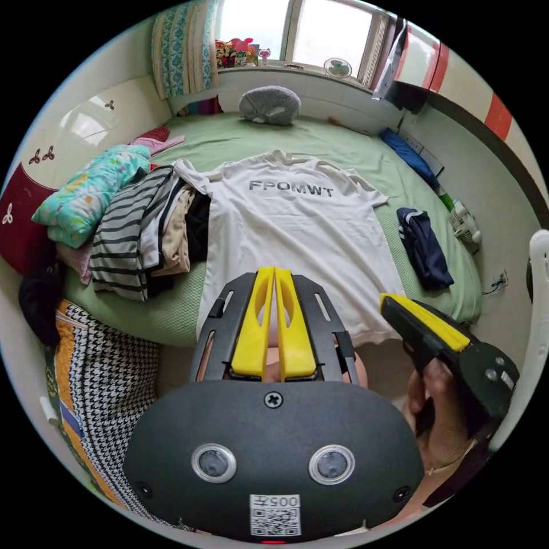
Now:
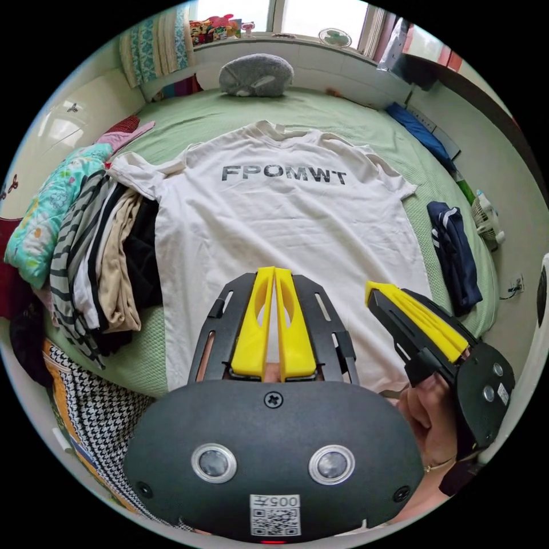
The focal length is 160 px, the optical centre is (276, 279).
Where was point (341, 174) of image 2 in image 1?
[329, 190]
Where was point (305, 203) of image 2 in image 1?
[303, 207]
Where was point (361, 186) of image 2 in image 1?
[343, 197]
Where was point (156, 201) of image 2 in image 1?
[207, 195]
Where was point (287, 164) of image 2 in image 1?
[292, 182]
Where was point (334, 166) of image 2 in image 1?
[325, 184]
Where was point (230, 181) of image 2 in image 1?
[255, 190]
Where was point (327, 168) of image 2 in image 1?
[320, 185]
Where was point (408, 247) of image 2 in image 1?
[375, 236]
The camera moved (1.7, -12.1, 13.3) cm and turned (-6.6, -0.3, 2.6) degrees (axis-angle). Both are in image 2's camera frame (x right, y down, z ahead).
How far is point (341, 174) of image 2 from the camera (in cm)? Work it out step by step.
Same point in image 1: (329, 190)
Lens distortion: too large to triangulate
Depth ≈ 31.3 cm
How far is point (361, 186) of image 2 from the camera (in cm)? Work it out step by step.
Same point in image 1: (343, 197)
Lens distortion: too large to triangulate
Depth ≈ 30.5 cm
